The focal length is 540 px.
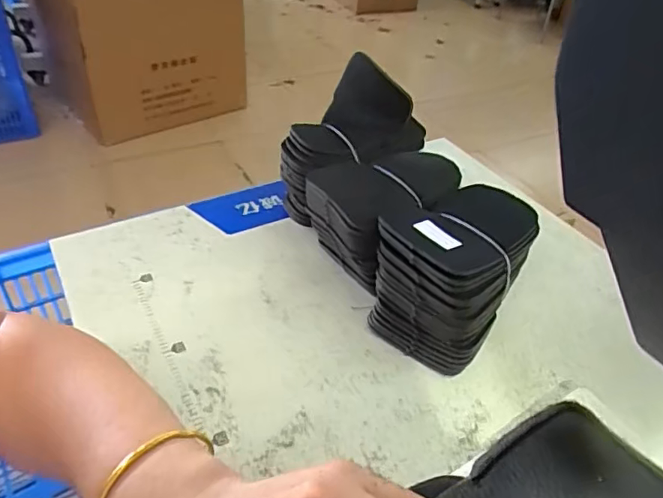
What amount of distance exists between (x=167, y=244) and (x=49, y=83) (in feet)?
7.013

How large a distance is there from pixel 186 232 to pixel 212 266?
0.064 meters

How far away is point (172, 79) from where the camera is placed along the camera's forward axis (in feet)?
6.908

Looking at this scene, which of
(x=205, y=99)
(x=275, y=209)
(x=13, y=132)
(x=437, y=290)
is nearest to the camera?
(x=437, y=290)

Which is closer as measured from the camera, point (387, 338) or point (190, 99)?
point (387, 338)

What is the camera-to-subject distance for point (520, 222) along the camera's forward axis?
0.475 m

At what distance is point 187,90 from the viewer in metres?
2.174

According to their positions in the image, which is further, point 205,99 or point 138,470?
point 205,99

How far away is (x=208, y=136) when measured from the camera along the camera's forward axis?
211.6 centimetres

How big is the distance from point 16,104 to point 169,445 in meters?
2.177

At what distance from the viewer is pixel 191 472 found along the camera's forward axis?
222mm

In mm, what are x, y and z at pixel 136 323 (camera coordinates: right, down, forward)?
(-177, 67, 488)

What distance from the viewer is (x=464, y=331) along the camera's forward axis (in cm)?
43.7

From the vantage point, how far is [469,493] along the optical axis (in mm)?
206

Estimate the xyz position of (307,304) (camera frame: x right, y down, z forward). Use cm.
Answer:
(-2.4, 5.4, 52.7)

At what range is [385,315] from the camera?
482mm

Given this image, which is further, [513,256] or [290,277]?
[290,277]

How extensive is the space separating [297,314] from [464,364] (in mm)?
160

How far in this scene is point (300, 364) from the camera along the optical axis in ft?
1.532

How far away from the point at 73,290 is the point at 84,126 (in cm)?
192.4

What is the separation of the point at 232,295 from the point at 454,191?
232 millimetres

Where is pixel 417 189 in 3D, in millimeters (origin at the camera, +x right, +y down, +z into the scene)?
(82, -57, 518)

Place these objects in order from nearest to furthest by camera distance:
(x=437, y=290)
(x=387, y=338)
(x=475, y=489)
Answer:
(x=475, y=489) → (x=437, y=290) → (x=387, y=338)
